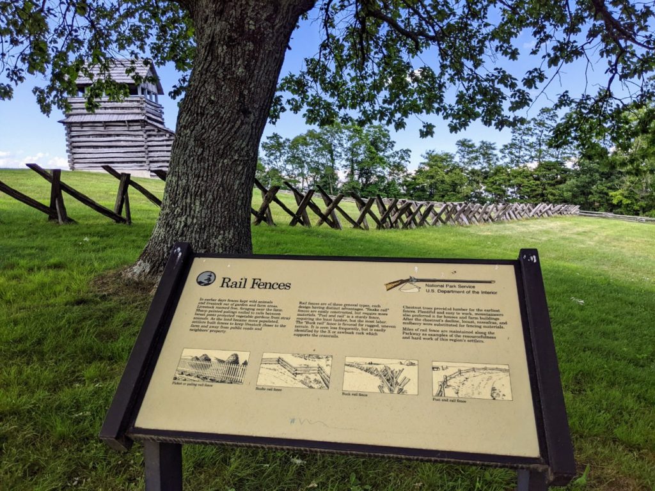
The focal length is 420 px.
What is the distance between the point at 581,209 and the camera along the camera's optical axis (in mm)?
61625

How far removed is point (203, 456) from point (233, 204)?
9.60ft

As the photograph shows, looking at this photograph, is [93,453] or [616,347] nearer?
[93,453]

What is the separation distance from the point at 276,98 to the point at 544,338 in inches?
372

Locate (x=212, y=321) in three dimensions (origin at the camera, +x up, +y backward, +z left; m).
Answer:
(-0.41, -2.26, 0.62)

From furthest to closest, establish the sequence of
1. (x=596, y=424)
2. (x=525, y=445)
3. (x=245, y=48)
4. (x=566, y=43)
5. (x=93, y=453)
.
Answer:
(x=566, y=43)
(x=245, y=48)
(x=596, y=424)
(x=93, y=453)
(x=525, y=445)

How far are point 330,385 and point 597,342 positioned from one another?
456 cm

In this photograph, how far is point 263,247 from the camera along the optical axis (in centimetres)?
855

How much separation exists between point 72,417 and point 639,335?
21.8 ft

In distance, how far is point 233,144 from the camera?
484 centimetres

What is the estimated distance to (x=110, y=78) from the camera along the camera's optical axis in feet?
32.3

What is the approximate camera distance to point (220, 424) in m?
1.91

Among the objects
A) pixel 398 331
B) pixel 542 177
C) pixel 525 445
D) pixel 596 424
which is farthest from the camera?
pixel 542 177

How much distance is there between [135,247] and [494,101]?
8050mm

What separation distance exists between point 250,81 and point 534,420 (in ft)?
14.3

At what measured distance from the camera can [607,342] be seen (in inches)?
202

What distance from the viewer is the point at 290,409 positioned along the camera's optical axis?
1.91m

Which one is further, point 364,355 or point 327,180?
point 327,180

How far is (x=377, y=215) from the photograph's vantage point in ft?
83.3

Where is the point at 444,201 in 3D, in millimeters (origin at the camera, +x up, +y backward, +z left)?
(6726, -62906, -17758)

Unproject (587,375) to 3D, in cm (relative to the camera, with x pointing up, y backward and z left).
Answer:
(-131, -418, -262)

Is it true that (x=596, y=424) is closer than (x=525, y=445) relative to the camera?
No

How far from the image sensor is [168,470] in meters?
2.04
